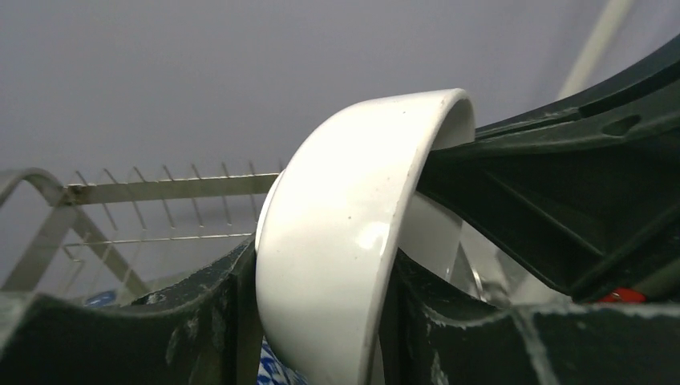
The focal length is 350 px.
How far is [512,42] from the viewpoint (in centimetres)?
57.8

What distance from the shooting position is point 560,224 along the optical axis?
12.1 centimetres

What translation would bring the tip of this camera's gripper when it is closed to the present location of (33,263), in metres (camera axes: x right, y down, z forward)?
(-0.267, 0.044, 0.156)

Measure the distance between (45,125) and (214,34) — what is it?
26.2cm

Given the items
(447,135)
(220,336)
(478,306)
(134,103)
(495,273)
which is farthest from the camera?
(134,103)

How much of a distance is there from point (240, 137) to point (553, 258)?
1.651 ft

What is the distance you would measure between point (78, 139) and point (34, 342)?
1.865ft

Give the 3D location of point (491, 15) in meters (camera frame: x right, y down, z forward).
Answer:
(0.240, -0.281, 0.538)

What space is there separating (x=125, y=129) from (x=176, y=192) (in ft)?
0.678

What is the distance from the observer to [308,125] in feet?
1.899

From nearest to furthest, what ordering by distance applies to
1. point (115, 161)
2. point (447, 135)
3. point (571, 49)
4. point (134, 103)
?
1. point (447, 135)
2. point (134, 103)
3. point (115, 161)
4. point (571, 49)

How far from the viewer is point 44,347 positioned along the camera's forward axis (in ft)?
0.135

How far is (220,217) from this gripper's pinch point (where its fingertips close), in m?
0.556

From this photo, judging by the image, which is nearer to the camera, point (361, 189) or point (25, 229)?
point (361, 189)

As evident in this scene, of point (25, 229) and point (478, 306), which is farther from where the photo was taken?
point (25, 229)

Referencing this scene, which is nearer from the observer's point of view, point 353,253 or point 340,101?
point 353,253

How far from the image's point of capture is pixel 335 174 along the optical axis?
0.095 meters

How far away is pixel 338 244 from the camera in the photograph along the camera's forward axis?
8.8 cm

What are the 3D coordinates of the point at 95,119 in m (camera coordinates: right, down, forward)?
(-0.338, -0.104, 0.476)

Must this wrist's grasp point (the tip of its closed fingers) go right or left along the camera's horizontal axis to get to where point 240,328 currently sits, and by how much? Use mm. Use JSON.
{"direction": "left", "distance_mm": 26}

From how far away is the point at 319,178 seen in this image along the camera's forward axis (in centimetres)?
9.7

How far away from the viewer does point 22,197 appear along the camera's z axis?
523 mm

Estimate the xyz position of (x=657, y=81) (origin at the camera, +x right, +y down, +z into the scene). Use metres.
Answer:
(0.096, -0.034, 0.103)

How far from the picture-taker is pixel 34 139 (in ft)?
1.545

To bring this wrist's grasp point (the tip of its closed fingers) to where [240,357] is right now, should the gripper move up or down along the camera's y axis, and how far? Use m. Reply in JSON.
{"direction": "down", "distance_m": 0.036}

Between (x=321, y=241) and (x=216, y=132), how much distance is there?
1.639 ft

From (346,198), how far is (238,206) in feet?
1.949
